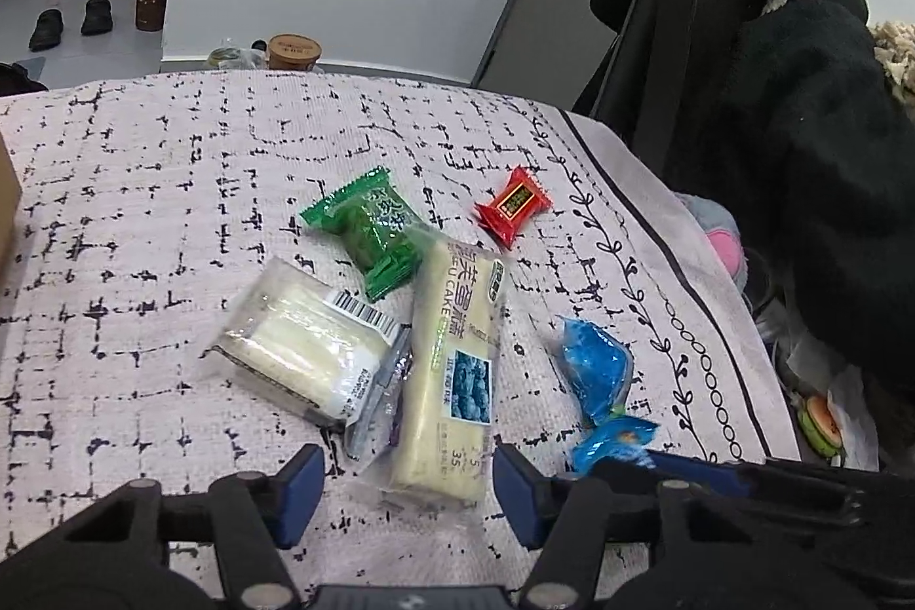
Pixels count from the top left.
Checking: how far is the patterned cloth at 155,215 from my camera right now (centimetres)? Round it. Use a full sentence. In this image, the depth of the patterned cloth at 155,215 is roughly 23 cm.
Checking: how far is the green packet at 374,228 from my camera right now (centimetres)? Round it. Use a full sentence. In this image, the depth of the green packet at 374,228 is roughly 23 cm.
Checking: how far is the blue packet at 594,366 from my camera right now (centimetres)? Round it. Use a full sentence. In this image, the depth of the blue packet at 594,366 is roughly 23 cm.
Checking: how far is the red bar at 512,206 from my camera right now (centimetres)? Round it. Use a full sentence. In this image, the depth of the red bar at 512,206 is roughly 29 cm.
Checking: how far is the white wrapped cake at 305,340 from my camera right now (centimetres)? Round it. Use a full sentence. In this image, the depth of the white wrapped cake at 305,340 is roughly 19 cm.
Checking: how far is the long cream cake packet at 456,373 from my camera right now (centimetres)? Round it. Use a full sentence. In this image, the depth of the long cream cake packet at 456,373 is roughly 20 cm.
